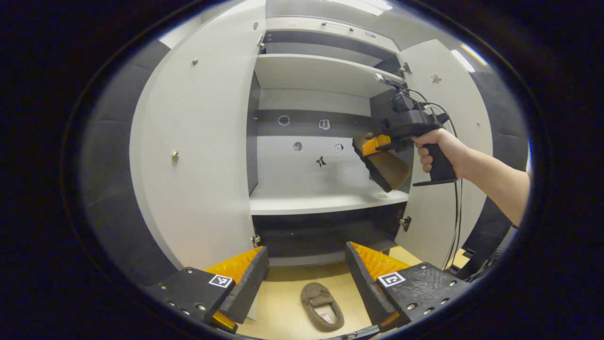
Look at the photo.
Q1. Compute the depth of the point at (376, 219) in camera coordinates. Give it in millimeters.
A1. That's 527 mm.

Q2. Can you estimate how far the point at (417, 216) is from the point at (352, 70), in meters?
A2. Roughly 0.552 m.

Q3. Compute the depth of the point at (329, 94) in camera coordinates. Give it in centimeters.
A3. Somewhere near 54.5 cm.

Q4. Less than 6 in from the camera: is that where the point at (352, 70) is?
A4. no

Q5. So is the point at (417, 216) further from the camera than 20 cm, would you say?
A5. yes

